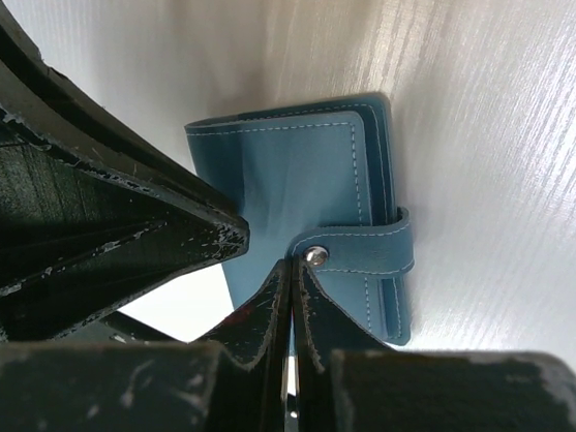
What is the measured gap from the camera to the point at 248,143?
0.151 m

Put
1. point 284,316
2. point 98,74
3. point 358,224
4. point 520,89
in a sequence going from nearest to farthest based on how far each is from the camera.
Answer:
point 284,316 < point 520,89 < point 358,224 < point 98,74

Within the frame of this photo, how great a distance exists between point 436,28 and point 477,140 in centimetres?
3.8

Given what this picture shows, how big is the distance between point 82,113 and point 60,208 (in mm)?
29

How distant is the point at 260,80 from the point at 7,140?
0.291ft

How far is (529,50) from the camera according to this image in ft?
0.380

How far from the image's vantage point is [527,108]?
0.122 m

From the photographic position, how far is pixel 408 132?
140mm

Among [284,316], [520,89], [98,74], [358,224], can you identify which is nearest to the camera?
[284,316]

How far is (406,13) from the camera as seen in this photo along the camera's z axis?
0.411ft

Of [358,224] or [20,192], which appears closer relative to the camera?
[20,192]

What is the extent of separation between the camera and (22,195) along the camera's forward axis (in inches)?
4.13

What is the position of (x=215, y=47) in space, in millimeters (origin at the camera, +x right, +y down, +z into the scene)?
(-28, -65, 156)

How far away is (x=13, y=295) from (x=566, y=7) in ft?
0.568

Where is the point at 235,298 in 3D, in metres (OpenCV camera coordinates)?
(-0.025, 0.038, 0.191)

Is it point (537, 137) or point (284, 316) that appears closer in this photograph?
point (284, 316)

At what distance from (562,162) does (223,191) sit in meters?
0.121

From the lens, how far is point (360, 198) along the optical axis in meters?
0.140

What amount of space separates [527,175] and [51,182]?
0.468 ft

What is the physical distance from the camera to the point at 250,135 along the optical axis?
149 millimetres

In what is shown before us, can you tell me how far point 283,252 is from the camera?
16.5 centimetres

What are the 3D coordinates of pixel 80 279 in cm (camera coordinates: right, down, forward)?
(-6.3, 1.9, 12.5)

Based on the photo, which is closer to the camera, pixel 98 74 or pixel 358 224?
pixel 358 224
